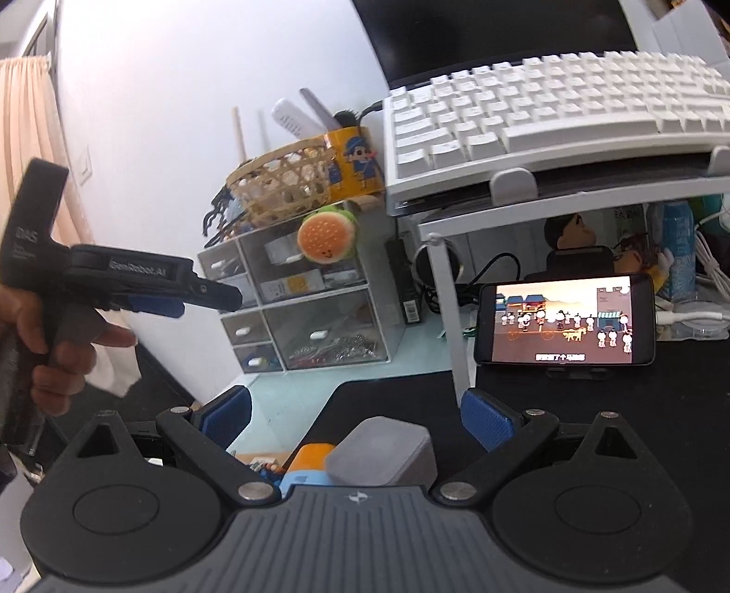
The spot near (309, 461) and the surface at (330, 428): distance?
7.9 centimeters
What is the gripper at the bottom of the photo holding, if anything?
The gripper is open and does not appear to be holding anything.
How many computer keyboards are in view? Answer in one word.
One
what depth is the spot near (309, 461) at
21.6 centimeters
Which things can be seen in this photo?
There is a white keyboard on a raised stand, a phone with its screen on, a clear-fronted drawer unit, a woven basket, a yellow cup, a round orange and green plush-like item, a grey block, cables, a curtain and a hand gripping a black device.
